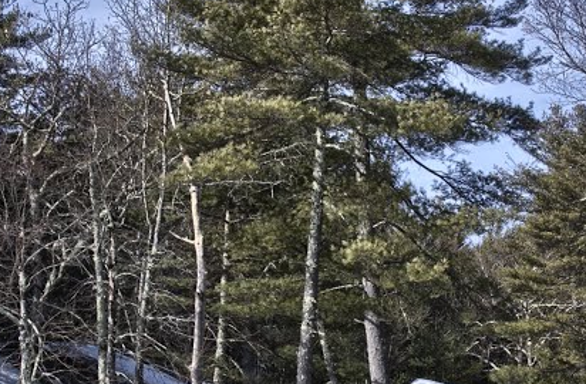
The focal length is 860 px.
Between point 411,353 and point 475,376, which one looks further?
point 475,376

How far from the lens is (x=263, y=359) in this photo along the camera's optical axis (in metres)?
22.6

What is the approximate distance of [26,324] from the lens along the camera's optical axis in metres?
14.8

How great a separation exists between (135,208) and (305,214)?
544 centimetres

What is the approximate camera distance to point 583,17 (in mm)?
15675

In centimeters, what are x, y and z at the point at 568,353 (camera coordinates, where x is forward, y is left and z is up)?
(1759, -578, -338)

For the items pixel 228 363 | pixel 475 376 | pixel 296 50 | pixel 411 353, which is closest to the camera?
pixel 296 50

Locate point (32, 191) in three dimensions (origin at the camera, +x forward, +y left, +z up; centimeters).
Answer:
(1669, 497, 1)

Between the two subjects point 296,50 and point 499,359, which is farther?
point 499,359

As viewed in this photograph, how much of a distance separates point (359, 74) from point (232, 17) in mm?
2687

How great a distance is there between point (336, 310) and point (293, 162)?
282 cm

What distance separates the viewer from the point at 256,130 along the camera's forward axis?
1507 cm

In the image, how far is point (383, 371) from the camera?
1764 centimetres

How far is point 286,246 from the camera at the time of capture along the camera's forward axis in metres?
15.7

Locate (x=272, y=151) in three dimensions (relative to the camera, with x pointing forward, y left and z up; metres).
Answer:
(14.69, 0.34, 0.69)

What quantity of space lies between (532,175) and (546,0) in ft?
11.8

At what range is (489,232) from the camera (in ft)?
47.1

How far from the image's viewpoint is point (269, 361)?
2459 cm

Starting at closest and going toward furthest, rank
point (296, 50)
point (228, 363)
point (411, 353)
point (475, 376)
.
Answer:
point (296, 50) < point (228, 363) < point (411, 353) < point (475, 376)

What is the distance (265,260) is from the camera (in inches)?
671

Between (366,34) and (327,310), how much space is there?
4.89 meters

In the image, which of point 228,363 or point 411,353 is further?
point 411,353

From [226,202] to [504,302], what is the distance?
6.15 metres
